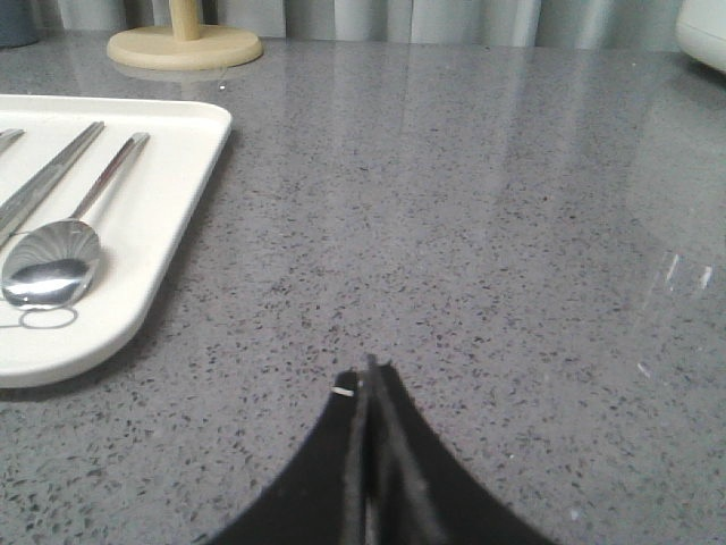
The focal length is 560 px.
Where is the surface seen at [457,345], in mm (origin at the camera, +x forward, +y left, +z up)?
(215, -38, -33)

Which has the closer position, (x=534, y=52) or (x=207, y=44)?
(x=207, y=44)

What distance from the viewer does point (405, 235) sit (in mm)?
283

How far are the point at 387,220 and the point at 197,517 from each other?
177mm

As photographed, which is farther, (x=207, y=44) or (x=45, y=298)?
(x=207, y=44)

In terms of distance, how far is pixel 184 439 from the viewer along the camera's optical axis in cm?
17.4

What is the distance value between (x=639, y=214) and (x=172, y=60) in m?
0.41

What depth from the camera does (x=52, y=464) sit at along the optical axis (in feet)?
0.54

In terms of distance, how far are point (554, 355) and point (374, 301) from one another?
0.241 feet

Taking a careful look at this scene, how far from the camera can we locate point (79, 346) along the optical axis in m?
0.20

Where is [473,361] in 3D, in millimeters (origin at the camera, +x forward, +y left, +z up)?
(208, -42, -38)

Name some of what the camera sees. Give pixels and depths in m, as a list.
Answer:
- spoon (51,265): 0.234 m
- tray (171,183): 0.317 m

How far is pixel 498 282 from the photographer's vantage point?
0.25 metres

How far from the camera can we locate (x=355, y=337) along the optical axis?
0.22 m

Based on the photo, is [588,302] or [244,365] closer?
[244,365]

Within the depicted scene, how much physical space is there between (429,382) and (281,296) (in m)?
0.07

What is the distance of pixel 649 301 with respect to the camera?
24.3 cm

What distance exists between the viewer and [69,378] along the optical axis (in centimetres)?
19.3
